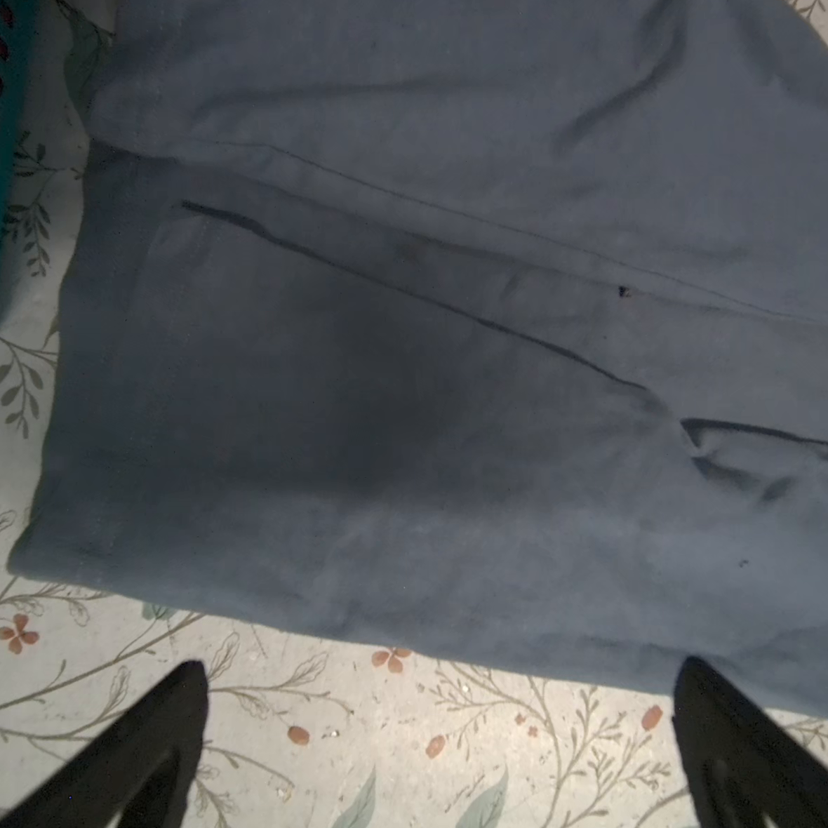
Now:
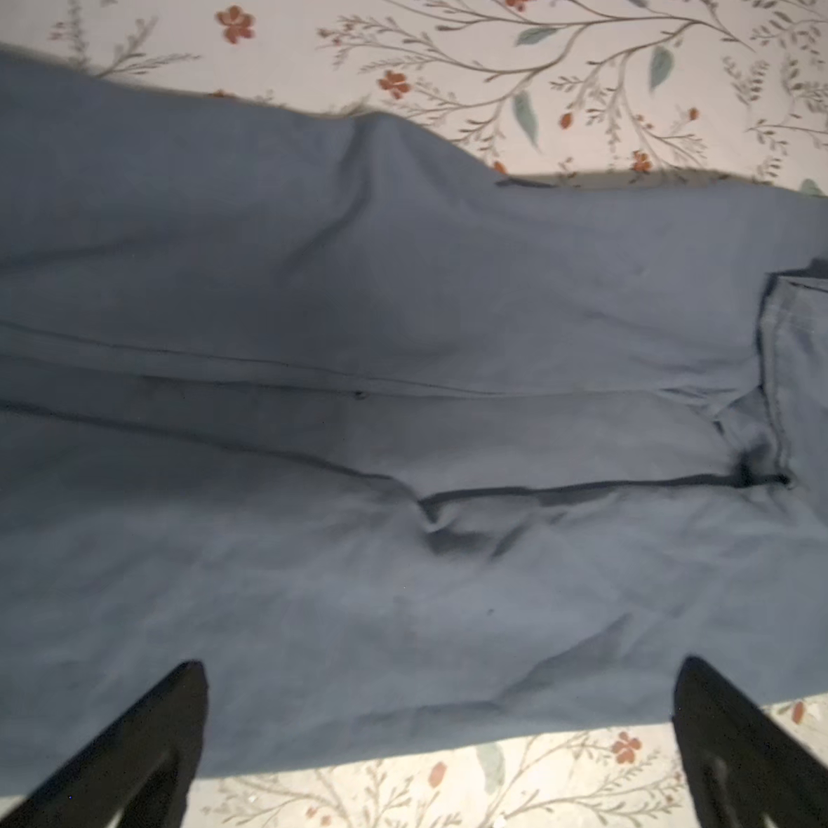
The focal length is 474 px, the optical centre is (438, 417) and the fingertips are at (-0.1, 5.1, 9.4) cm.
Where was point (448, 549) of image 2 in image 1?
[717, 478]
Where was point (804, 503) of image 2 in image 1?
out of view
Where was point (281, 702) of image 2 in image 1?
[508, 600]
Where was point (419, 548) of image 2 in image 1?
[687, 469]
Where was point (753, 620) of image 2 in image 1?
out of view
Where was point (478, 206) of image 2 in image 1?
[796, 87]
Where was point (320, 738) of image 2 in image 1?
[541, 647]
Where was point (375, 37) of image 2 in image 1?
out of view
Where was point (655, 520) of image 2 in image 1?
out of view
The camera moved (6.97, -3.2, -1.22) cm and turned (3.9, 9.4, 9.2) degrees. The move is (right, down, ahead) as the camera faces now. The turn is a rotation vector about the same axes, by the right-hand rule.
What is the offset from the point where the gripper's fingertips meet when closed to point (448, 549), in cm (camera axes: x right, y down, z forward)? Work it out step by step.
In image 1: (717, 478)
Lens distortion: small
Corrected for the turn = (717, 478) rotated by (-3.9, -9.4, -9.2) degrees = (631, 469)
Shift in x = 631 − 448 = 183 px
Pixels from centre = 631 − 438 = 193 px
Depth = (focal length × move right − pixels from centre × move ahead) ÷ shift = (474 × 6.97 − 193 × (-1.22)) ÷ 183 = (3303.78 − (-235.46)) ÷ 183 = 3539.24 ÷ 183 = 19.3 cm
Right of the camera ≈ 0.4 cm
Down from the camera ≈ 5.0 cm
From the fingertips = (right, down, depth) − fingertips = (0.4, 5.0, 19.3) − (-0.1, 5.1, 9.4) = (0.5, -0.1, 9.9) cm
Would closing now pinch that exact spot? no
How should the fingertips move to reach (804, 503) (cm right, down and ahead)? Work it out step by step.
In image 1: out of view, so can't triangulate
Estimated depth ≈ 22.8 cm
Right of the camera ≈ 17.7 cm
Down from the camera ≈ 3.9 cm
From the fingertips = (right, down, depth) − fingertips = (17.7, 3.9, 22.8) − (-0.1, 5.1, 9.4) = (17.8, -1.2, 13.4) cm
Would closing now pinch that exact spot? no
